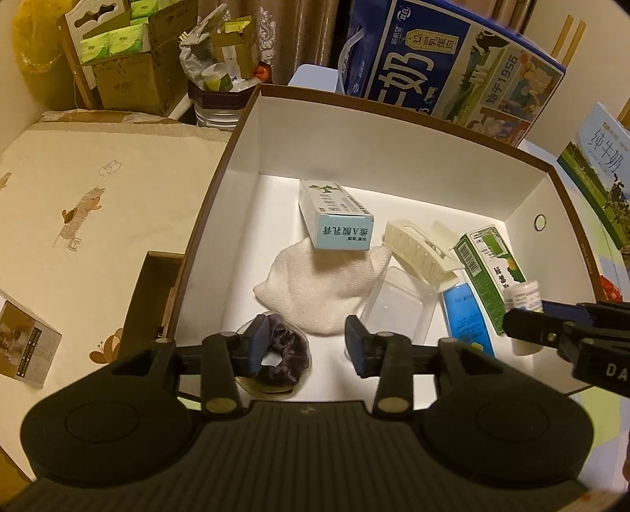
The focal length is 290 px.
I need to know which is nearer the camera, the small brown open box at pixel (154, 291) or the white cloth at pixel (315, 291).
white cloth
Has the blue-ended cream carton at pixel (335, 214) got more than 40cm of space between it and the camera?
no
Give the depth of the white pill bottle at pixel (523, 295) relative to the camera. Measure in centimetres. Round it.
15
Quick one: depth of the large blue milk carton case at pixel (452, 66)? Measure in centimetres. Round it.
24
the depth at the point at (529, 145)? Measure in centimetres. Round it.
50
